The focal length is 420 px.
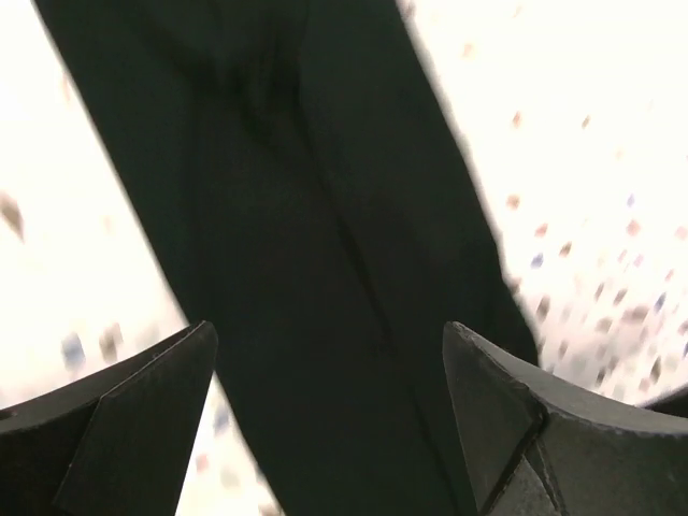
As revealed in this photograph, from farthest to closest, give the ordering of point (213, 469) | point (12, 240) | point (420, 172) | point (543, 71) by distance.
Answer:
1. point (543, 71)
2. point (420, 172)
3. point (213, 469)
4. point (12, 240)

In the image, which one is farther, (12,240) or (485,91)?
(485,91)

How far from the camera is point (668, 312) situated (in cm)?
40.3

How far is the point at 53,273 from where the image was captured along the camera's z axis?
0.839ft

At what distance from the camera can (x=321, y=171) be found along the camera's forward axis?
0.299 m

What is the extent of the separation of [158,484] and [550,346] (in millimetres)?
342

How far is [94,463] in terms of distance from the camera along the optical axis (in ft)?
0.253

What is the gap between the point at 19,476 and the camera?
6.0cm

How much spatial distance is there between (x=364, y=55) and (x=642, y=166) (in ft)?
0.940

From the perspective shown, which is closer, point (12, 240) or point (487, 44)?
point (12, 240)

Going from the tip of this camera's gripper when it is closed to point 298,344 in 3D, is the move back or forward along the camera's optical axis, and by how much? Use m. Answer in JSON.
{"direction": "forward", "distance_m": 0.145}

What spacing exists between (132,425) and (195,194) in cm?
21.0

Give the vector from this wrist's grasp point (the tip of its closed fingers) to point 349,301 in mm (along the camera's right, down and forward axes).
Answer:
(7, 5, 156)

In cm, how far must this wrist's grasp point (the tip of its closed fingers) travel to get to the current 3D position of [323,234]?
15.7

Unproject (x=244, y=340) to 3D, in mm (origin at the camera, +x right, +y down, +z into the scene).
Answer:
(-72, 53, 283)

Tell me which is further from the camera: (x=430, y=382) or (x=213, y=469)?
(x=430, y=382)

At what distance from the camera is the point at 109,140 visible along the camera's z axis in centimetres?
26.3

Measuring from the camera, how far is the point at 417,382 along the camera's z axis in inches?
12.61

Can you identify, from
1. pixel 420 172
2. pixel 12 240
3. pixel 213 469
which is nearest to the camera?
pixel 12 240

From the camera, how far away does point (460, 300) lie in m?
0.332

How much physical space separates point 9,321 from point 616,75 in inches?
20.33

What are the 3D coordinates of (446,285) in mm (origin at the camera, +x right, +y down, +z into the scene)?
(75, 19, 328)

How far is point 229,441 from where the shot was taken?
286 mm

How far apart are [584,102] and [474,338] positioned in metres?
0.346

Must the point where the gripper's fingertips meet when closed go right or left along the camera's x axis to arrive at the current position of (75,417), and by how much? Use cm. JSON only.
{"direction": "left", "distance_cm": 4.0}

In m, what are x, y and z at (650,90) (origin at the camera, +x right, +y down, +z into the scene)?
(0.287, -0.163, 0.397)

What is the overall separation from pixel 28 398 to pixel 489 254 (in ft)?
1.093
